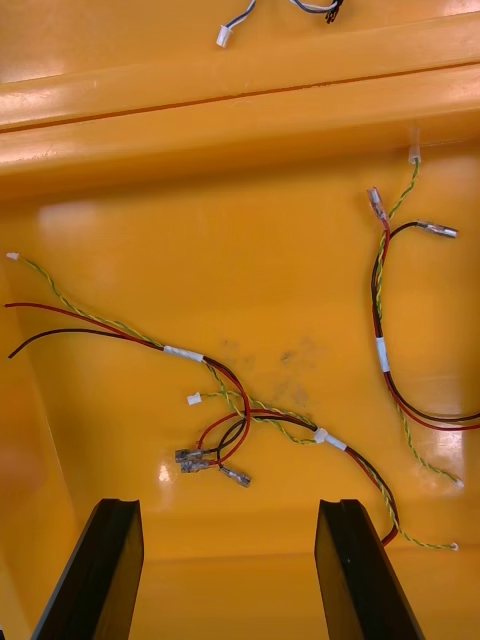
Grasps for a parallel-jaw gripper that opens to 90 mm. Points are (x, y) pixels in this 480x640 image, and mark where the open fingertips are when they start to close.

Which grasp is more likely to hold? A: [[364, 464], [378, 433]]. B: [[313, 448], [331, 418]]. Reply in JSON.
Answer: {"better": "B", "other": "misses"}

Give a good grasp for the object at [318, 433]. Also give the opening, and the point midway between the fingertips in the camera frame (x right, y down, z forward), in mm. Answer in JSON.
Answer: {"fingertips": [[316, 449], [330, 418]], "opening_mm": 24, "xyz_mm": [58, 73, 250]}

